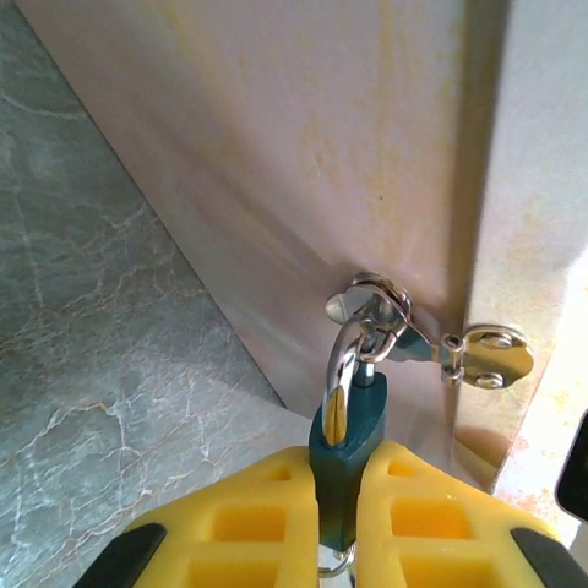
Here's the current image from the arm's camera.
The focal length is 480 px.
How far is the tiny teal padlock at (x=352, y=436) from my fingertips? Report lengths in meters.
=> 0.017 m
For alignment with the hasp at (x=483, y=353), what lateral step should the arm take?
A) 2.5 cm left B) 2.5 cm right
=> B) 2.5 cm right
